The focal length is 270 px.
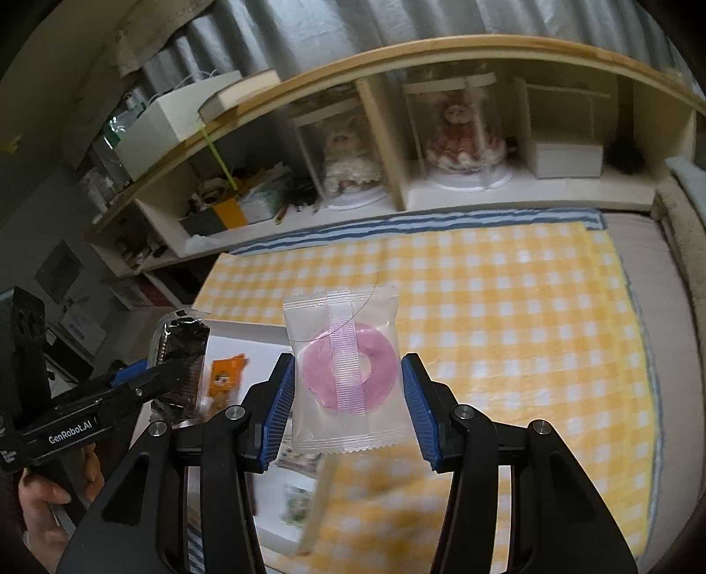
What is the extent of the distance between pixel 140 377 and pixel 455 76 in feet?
1.77

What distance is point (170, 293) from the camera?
1.02 m

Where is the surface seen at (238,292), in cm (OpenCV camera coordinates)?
(-20.5, 0.3, 49.2)

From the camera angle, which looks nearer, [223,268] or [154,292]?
[223,268]

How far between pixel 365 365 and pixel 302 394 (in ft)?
0.10

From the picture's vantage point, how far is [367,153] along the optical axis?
48.7 cm

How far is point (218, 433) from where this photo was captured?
2.65 inches

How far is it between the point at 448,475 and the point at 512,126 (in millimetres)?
638

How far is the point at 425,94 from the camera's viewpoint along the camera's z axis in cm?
39.2

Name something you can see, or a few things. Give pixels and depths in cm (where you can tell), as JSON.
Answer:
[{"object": "tray", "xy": [247, 336], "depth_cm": 39.5}, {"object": "pink ring-shaped snack", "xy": [349, 371]}, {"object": "cloth", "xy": [508, 331], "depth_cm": 28.5}]

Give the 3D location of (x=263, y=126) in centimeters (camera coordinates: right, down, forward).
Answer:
(-23.8, -47.6, 65.5)

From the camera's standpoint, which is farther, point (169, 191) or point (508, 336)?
point (169, 191)

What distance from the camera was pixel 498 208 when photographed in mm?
393

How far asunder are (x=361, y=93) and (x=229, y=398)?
474 mm

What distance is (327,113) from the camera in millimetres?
409

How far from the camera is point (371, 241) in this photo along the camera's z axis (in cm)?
44.6

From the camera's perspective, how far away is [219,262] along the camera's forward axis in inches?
21.56
